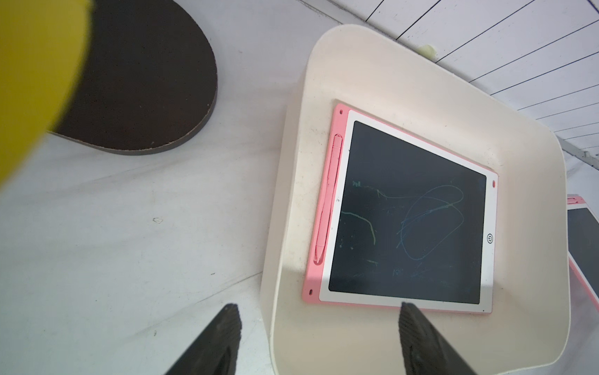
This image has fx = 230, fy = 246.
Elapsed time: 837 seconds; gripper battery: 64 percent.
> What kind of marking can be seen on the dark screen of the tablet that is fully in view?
Thin scribbled lines and loops
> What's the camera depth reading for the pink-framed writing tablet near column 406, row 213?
25.5 centimetres.
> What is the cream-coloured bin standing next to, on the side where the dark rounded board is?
A bare stretch of pale surface
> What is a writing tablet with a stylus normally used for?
It is used for drawing or writing on a screen that can be erased and reused.
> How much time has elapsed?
837 seconds
